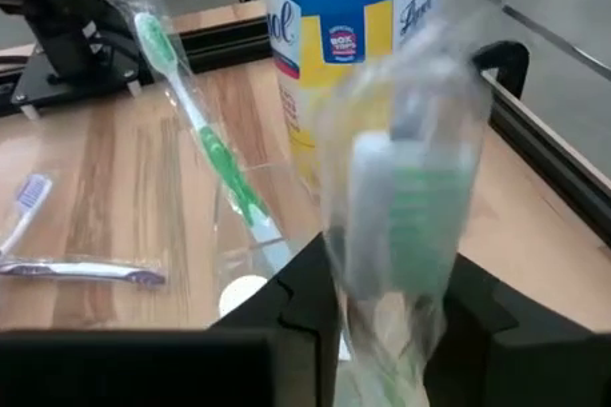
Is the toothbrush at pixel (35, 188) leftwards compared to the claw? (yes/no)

yes

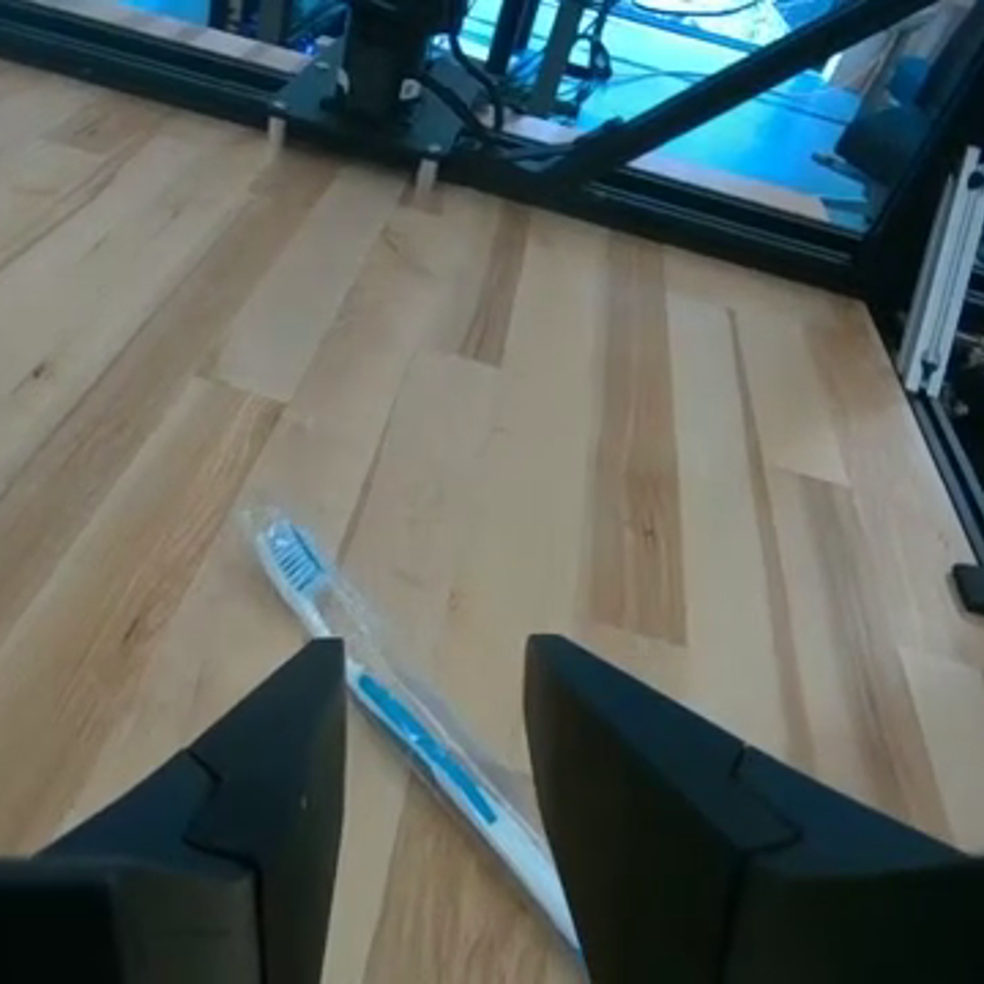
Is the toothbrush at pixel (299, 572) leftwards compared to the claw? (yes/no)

yes

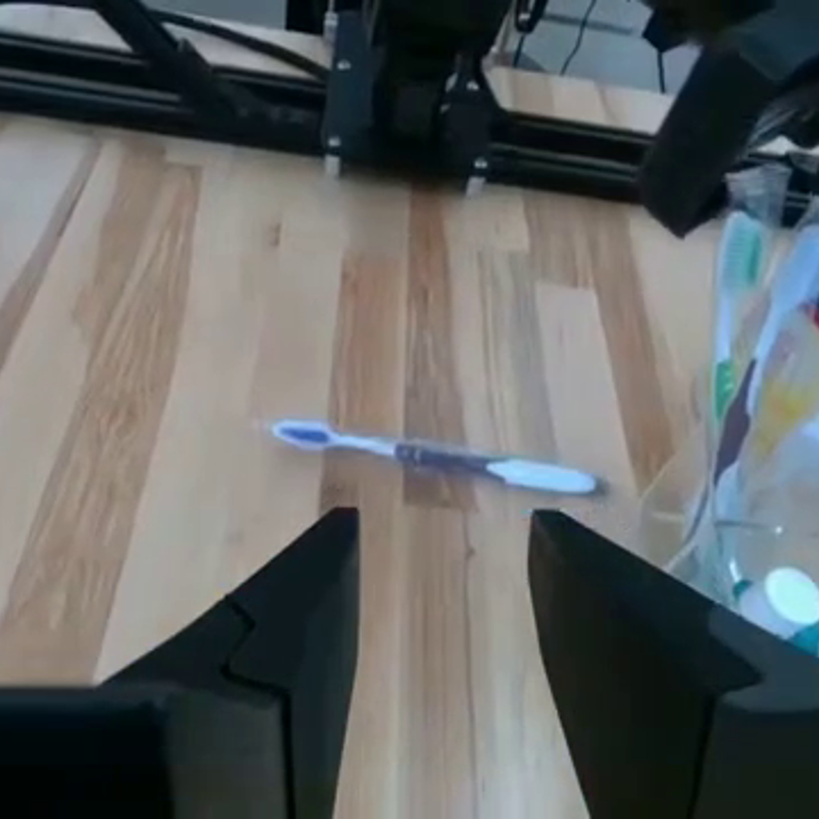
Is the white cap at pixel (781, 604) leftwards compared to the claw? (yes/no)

no

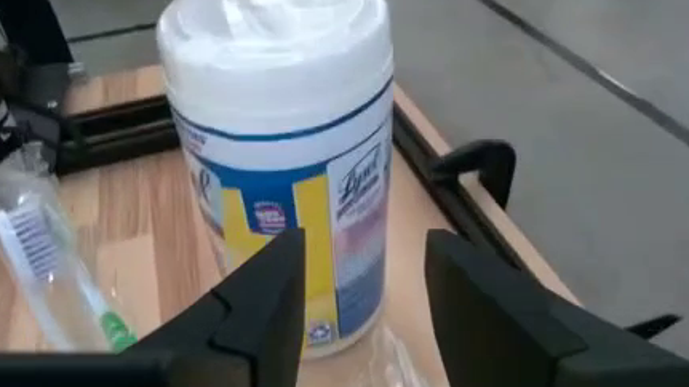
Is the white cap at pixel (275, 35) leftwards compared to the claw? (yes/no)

yes

